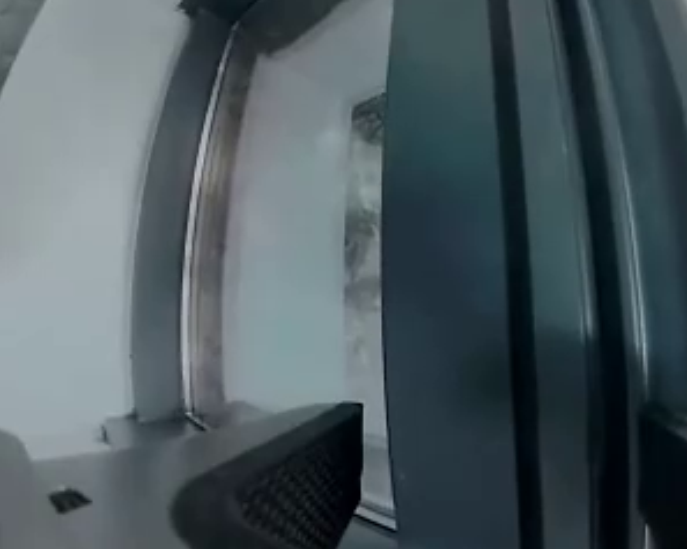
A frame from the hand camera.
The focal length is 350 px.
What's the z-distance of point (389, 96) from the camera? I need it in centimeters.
15.9 cm.
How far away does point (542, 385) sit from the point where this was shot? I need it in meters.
0.085 m.
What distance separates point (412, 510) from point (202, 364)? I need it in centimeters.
51.6 cm.
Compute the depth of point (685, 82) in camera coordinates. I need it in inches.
2.3 in.
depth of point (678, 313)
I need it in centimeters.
6.4 cm.
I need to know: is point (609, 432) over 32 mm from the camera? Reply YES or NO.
YES.
